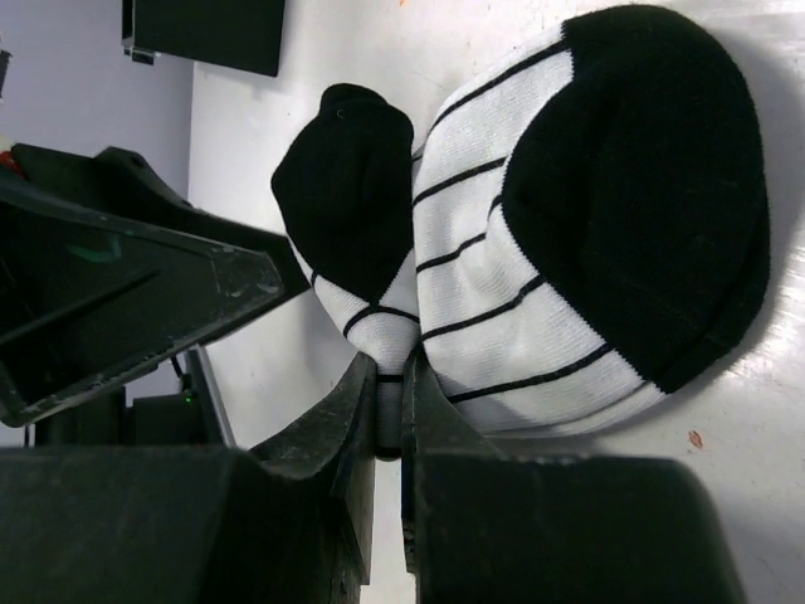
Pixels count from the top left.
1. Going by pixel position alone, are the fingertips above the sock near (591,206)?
no
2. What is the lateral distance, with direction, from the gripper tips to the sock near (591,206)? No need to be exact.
4cm right
